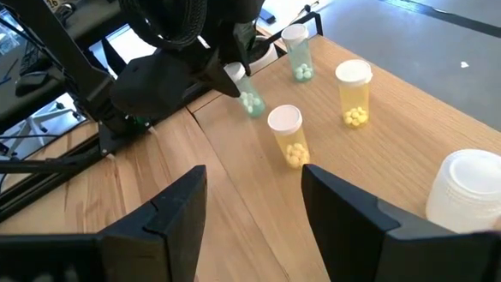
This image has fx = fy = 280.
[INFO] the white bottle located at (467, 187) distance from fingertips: 5 inches
